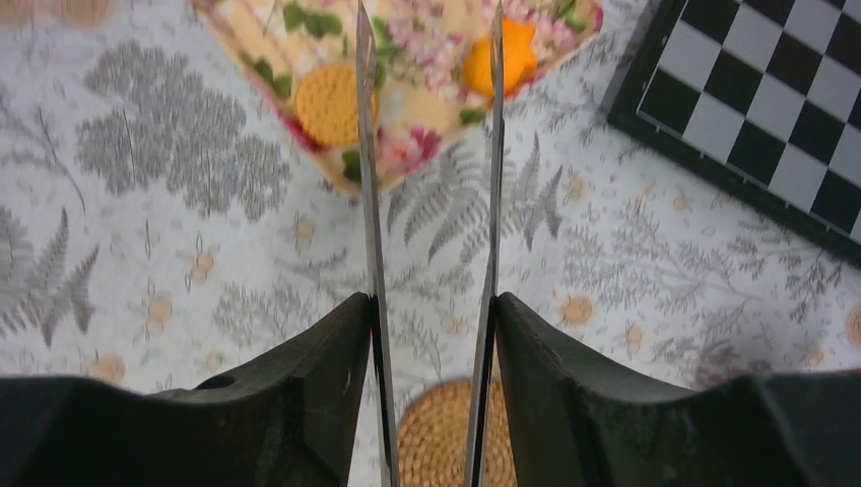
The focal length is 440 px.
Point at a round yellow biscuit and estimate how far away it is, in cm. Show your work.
Position in the image: (327, 96)
Endpoints: (326, 66), (326, 146)
Apparent size = 146 - 66 = 80 px
True size ≈ 4.7 cm
Depth = focal length · true size / apparent size = 440 · 4.7 / 80 = 25.9 cm
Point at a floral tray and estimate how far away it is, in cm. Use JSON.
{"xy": [285, 36], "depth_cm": 26.5}
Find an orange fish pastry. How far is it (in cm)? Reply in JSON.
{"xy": [518, 32], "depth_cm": 27.6}
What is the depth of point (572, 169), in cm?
29.4
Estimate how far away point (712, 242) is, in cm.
30.8
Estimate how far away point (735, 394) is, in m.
0.035
